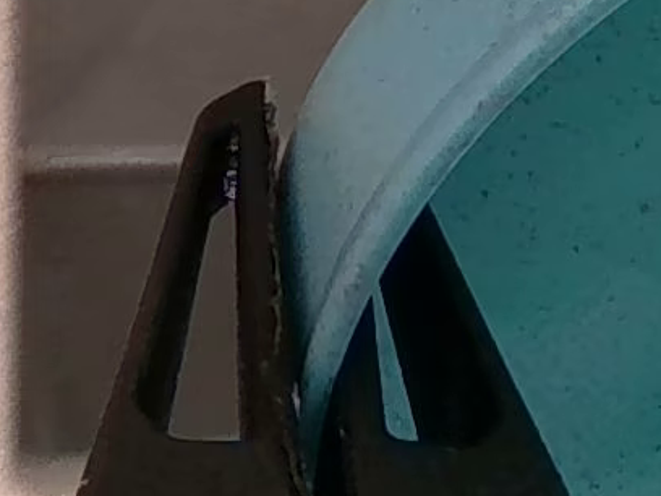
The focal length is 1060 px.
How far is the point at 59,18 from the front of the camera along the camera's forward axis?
0.452 m

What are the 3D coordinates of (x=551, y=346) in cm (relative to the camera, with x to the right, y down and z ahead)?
(3.2, 1.4, 16.4)

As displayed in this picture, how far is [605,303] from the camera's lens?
16.4 centimetres

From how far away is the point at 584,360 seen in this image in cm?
16.6

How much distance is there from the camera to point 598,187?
15.5 cm

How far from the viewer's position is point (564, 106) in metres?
0.148

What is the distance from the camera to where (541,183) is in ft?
0.505

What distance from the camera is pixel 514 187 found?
154mm

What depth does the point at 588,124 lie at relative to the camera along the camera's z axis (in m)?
0.150

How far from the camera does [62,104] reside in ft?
1.543
